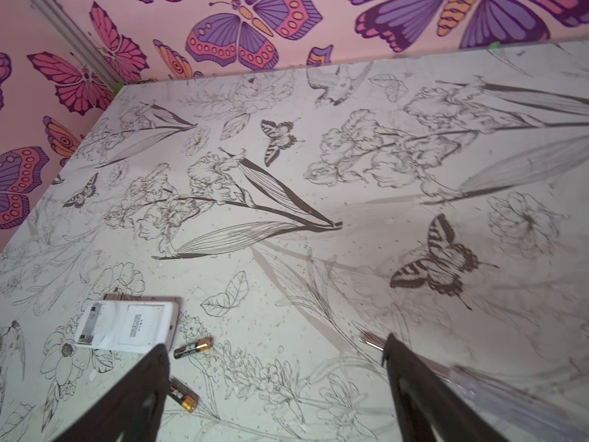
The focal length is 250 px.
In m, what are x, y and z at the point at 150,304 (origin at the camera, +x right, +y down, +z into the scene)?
(-0.181, 0.097, 0.300)

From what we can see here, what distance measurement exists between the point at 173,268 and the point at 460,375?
32.9cm

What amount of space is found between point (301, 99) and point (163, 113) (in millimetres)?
311

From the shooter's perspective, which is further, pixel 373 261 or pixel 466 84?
pixel 466 84

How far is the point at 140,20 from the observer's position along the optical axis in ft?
1.624

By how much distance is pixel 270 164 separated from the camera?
368 millimetres

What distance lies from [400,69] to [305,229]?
27.7 centimetres

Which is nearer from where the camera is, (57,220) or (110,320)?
(110,320)

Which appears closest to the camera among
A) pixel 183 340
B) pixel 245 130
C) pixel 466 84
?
pixel 183 340

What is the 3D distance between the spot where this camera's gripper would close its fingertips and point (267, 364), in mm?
183

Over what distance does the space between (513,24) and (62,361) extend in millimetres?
746

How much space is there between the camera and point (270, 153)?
378mm

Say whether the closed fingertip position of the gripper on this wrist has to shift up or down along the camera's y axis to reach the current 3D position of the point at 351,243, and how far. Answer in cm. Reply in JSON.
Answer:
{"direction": "up", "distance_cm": 2.5}

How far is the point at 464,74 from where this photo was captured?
0.346m

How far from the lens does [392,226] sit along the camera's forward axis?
0.283 meters

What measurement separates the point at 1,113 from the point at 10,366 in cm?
48.0

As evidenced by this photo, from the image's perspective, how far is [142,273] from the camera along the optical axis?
344mm

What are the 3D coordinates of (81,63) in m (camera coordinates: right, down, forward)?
(-0.549, -0.381, 0.593)

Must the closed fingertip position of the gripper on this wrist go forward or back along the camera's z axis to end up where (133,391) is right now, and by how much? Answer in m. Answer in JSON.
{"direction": "back", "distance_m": 0.025}

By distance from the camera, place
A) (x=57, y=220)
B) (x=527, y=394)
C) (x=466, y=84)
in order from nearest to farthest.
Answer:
1. (x=527, y=394)
2. (x=466, y=84)
3. (x=57, y=220)

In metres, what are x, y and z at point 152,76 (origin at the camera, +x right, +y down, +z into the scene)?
(-0.375, -0.356, 0.620)

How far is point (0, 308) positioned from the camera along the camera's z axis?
39.2 cm

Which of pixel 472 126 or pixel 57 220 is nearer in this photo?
pixel 472 126

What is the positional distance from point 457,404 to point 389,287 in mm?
196

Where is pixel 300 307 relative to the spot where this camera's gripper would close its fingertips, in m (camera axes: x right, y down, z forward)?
(0.013, 0.038, 0.175)

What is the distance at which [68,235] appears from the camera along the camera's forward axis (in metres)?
0.424

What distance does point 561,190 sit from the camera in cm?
25.7
